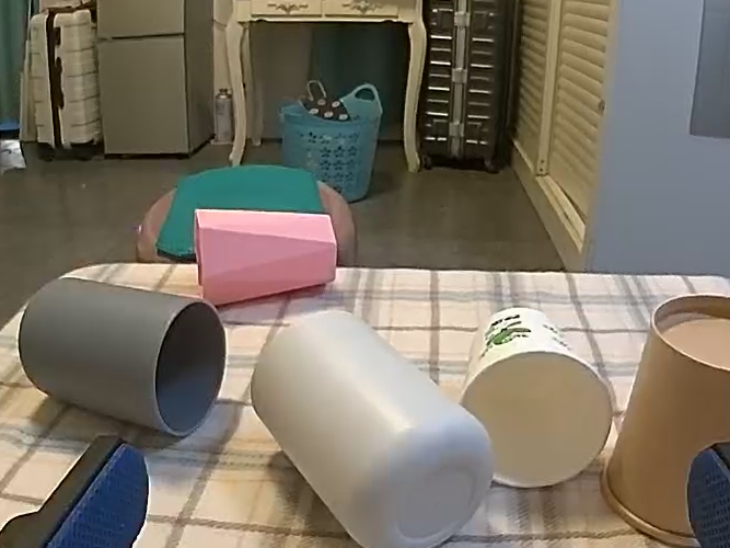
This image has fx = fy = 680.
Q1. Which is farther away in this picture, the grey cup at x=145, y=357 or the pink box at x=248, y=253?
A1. The pink box

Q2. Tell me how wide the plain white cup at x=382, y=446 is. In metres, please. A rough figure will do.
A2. 0.07 m

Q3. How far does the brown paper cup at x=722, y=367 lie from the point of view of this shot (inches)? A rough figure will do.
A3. 9 in

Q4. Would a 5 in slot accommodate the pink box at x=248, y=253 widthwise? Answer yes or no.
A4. Yes

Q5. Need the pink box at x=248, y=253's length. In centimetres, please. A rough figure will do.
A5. 10 cm

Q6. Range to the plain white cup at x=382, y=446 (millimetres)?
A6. 240 mm

